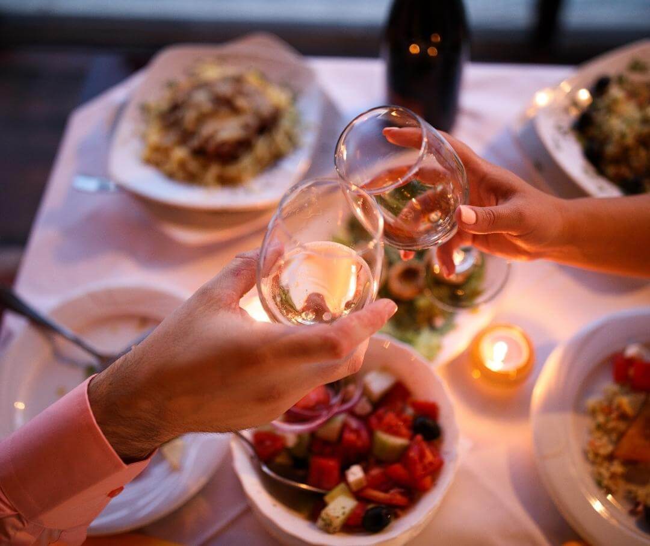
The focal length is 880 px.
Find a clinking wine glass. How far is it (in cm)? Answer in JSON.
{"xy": [319, 274], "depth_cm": 55.9}
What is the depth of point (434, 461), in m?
0.622
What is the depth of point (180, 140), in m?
0.882
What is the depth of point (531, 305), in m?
0.768
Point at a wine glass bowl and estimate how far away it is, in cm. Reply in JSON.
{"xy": [404, 174], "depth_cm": 58.3}
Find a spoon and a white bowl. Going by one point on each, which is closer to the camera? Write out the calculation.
Spoon: pixel (275, 474), depth ≈ 64.0 cm
White bowl: pixel (218, 195), depth ≈ 83.3 cm
Compare the depths: 64.0 < 83.3
Closer to the camera: spoon
